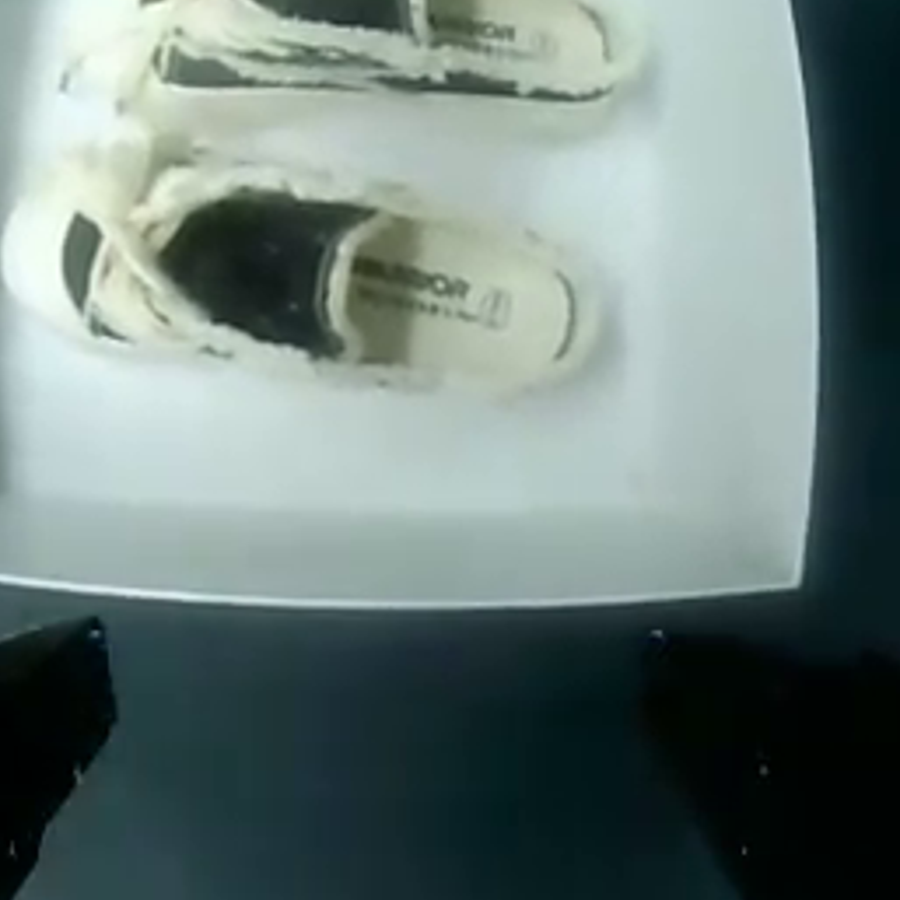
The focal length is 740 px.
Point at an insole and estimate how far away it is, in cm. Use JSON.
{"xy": [464, 306], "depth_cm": 31.5}
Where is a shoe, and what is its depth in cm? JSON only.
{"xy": [145, 246], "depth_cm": 27.1}
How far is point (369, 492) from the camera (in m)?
0.344
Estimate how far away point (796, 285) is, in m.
0.212
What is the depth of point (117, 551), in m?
0.247
